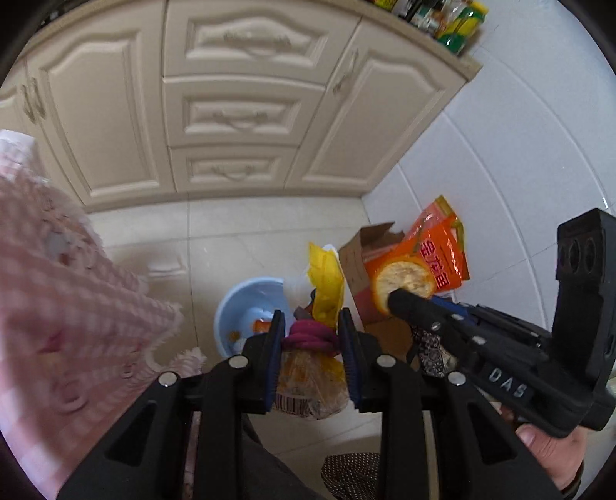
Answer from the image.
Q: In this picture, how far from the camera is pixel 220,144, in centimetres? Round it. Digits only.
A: 60
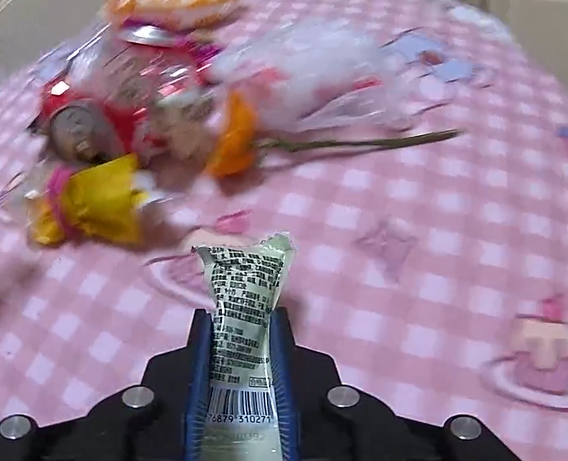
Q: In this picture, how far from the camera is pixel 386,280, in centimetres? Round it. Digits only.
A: 16
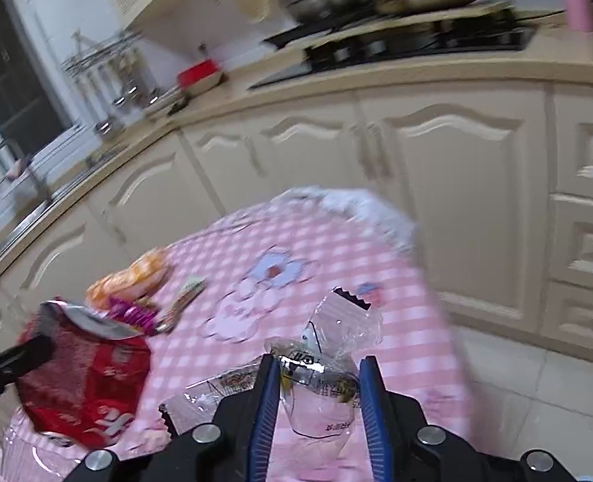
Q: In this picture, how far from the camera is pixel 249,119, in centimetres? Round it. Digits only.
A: 101
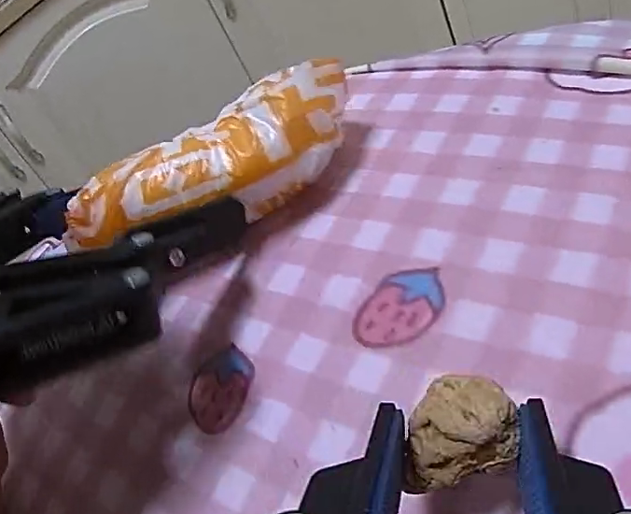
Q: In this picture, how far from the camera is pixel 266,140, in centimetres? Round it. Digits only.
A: 20
